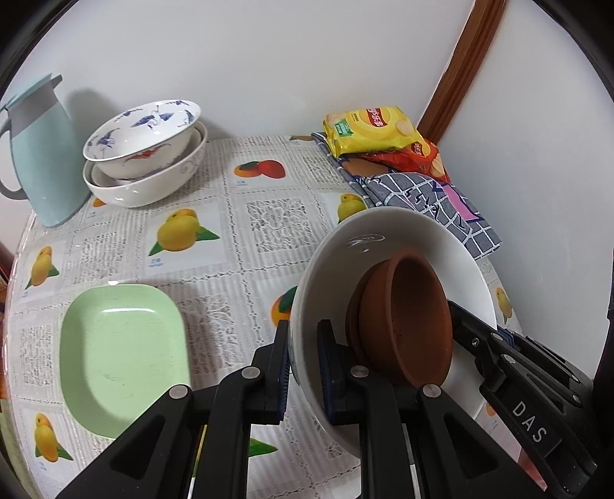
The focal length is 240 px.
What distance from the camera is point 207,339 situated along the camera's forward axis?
208 mm

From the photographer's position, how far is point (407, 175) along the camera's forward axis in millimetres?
363

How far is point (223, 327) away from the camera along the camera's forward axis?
21.7cm

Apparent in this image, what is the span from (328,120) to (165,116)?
0.296 metres

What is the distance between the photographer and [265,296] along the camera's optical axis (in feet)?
0.805

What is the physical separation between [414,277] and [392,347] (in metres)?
0.054

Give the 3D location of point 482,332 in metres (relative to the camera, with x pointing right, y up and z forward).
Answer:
(0.098, -0.036, 0.098)

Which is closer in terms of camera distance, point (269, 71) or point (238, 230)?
point (238, 230)

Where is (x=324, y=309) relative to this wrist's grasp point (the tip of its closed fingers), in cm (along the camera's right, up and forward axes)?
(1.0, 1.5, -2.3)

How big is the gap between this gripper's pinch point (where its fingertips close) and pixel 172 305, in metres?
0.124

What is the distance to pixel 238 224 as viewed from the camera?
28.4 cm

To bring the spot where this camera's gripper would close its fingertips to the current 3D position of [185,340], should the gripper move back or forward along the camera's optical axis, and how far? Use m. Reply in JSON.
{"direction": "forward", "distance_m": 0.038}

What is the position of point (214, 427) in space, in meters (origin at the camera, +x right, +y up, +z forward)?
(-0.024, -0.043, 0.050)

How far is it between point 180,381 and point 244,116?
0.440 metres

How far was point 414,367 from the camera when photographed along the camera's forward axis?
0.351 feet

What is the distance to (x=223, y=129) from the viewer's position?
0.382 metres

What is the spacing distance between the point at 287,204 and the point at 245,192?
63 millimetres

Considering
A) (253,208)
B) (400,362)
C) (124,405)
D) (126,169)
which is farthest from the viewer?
(253,208)

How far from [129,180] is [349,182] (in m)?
0.334

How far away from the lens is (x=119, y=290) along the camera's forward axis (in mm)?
177

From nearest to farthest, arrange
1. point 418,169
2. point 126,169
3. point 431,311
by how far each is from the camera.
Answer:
1. point 431,311
2. point 126,169
3. point 418,169

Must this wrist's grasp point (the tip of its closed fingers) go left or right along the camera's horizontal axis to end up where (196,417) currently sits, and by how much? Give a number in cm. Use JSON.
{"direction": "left", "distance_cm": 3.5}

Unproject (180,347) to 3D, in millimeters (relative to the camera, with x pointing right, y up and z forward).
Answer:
(-106, -69, 176)

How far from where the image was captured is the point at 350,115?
37.2cm

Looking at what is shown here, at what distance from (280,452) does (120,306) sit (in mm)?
209

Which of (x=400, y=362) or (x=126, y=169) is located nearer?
(x=400, y=362)
